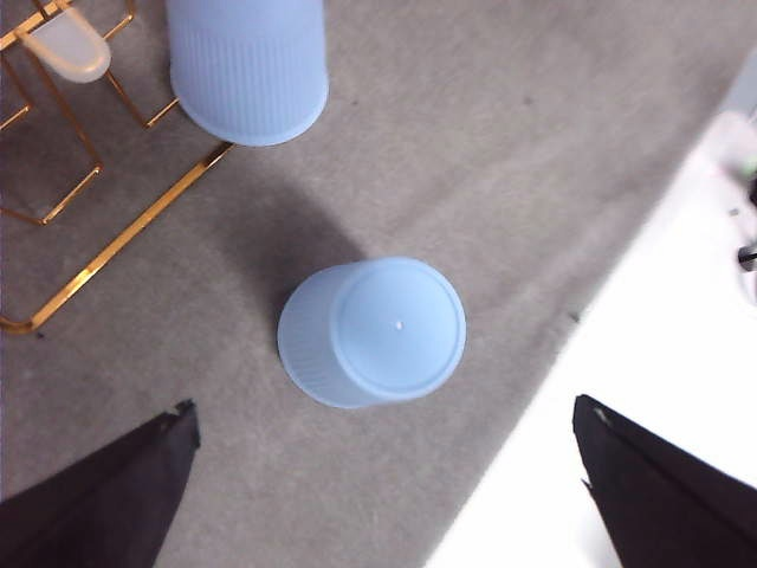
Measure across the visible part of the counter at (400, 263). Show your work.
Actual size ≈ 25.4 cm
Opposite edges: (233, 151), (552, 364)
Size in the image = √((552 - 233)² + (364 - 151)²) = 384 px
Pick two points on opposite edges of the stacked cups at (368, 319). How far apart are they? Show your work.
Actual size ≈ 5.7 cm
Opposite edges: (360, 262), (382, 403)
Size in the image = √((382 - 360)² + (403 - 262)²) = 143 px
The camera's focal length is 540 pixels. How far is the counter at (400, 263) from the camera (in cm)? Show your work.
Depth = focal length · actual size / size in the image = 540 · 25.4 / 384 = 35.7 cm
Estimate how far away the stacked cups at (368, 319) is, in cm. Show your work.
Depth = focal length · actual size / size in the image = 540 · 5.7 / 143 = 21.5 cm
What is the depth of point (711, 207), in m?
0.425
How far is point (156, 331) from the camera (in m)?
0.312
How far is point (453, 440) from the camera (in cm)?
34.7
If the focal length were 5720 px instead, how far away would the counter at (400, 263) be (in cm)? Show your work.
Depth = focal length · actual size / size in the image = 5720 · 25.4 / 384 = 378.4 cm
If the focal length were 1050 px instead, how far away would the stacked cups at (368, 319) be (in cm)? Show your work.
Depth = focal length · actual size / size in the image = 1050 · 5.7 / 143 = 41.9 cm
